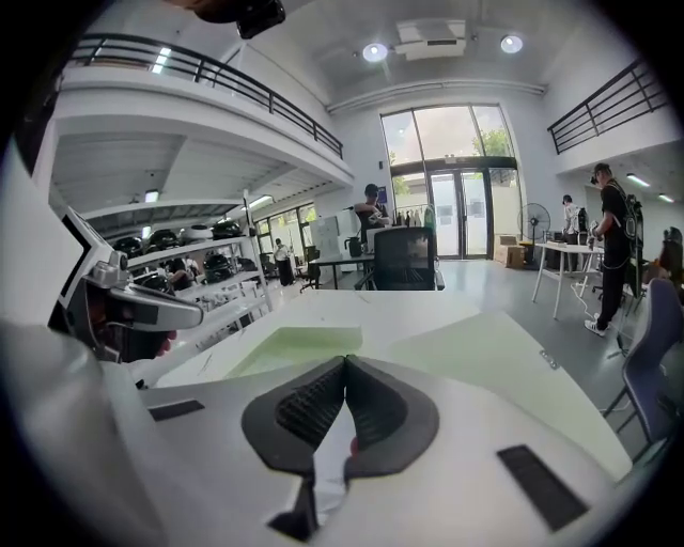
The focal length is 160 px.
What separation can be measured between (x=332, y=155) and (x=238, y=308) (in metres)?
3.53

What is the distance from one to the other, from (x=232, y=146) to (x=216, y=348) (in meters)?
3.02

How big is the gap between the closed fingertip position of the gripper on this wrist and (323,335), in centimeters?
26.6

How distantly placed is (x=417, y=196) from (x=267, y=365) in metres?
4.96

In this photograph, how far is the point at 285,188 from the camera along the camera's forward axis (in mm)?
4332

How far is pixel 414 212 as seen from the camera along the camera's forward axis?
157.89 inches

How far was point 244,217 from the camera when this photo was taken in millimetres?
5528

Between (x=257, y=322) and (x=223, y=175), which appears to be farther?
(x=223, y=175)

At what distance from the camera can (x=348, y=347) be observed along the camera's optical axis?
36.2cm

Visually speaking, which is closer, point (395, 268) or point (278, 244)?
point (395, 268)

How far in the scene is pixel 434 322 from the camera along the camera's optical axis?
40.0cm

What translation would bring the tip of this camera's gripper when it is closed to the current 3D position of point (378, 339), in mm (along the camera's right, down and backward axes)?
(82, 98, -271)

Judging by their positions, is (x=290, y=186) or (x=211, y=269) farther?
(x=290, y=186)

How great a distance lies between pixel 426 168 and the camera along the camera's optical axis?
3.71 m

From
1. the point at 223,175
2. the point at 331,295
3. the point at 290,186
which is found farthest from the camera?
the point at 290,186

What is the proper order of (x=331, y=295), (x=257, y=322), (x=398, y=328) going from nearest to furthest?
(x=398, y=328)
(x=257, y=322)
(x=331, y=295)

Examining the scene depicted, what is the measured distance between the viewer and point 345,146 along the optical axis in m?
4.08

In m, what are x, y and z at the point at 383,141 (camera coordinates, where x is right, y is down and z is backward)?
(0.984, -3.790, -3.708)

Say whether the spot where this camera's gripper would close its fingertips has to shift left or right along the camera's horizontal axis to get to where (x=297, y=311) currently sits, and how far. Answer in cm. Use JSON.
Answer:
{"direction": "left", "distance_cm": 18.8}

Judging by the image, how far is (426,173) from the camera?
376.9 cm

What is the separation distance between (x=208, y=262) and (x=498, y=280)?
4596 millimetres

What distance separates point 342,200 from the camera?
15.203 feet

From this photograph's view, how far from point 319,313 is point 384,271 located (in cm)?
92.6

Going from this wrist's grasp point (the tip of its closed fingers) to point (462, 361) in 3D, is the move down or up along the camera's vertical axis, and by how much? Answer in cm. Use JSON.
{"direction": "down", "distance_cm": 10.5}

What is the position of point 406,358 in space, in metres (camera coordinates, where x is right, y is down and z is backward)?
(0.118, 0.163, -0.297)

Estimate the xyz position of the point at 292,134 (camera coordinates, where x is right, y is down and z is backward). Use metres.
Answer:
(-0.885, -2.283, -2.019)

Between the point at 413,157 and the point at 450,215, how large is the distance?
1928 mm
